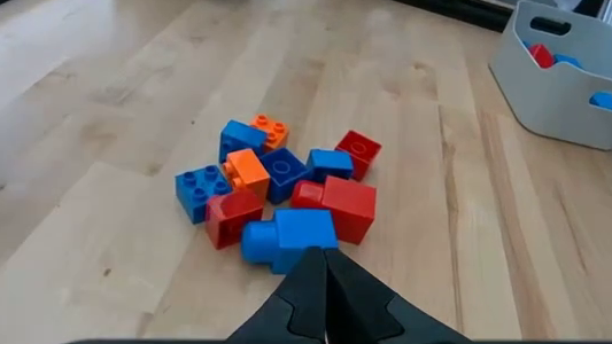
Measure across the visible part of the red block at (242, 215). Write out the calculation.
Physical span: about 3.7 cm
Opposite edges: (206, 225), (262, 211)
Span in pixels = sqrt((262 - 206)^2 + (225 - 211)^2) = 58 px
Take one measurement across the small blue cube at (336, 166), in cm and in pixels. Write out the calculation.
Physical span: about 3.4 cm
Opposite edges: (308, 166), (353, 166)
Span in pixels = 353 - 308 = 45 px
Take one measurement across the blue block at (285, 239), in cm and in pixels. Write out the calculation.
Physical span: about 6.0 cm
Opposite edges: (246, 258), (331, 218)
Span in pixels = sqrt((331 - 246)^2 + (258 - 218)^2) = 94 px
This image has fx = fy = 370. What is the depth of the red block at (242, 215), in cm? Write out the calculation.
Depth = focal length * physical span / span in pixels = 370 * 3.7 / 58 = 23.6 cm
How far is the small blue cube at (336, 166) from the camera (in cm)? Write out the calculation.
Depth = focal length * physical span / span in pixels = 370 * 3.4 / 45 = 28.0 cm
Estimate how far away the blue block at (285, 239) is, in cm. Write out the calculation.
Depth = focal length * physical span / span in pixels = 370 * 6.0 / 94 = 23.6 cm
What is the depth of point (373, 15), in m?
0.563
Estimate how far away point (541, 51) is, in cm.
44.6
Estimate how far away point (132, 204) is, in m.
0.258
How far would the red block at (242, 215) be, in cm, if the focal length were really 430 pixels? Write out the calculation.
Depth = focal length * physical span / span in pixels = 430 * 3.7 / 58 = 27.4 cm
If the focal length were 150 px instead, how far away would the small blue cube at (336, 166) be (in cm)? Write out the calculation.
Depth = focal length * physical span / span in pixels = 150 * 3.4 / 45 = 11.3 cm
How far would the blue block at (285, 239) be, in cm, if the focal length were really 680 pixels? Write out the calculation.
Depth = focal length * physical span / span in pixels = 680 * 6.0 / 94 = 43.4 cm
